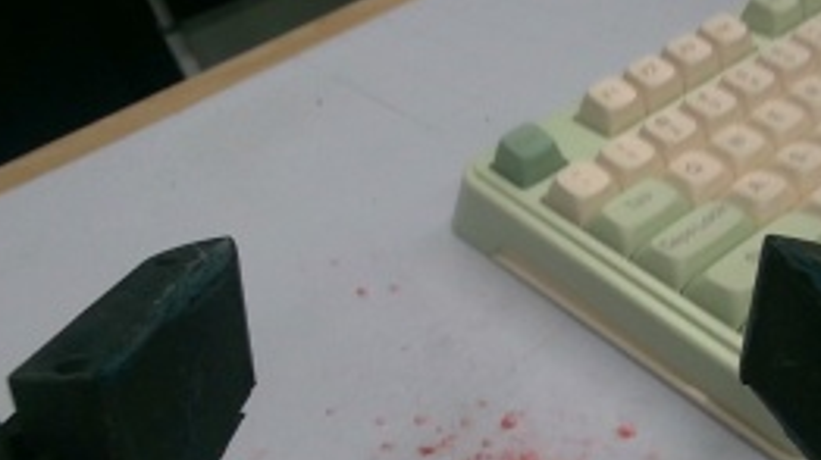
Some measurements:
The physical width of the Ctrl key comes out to 0.8in.
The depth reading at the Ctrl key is 8.3in.
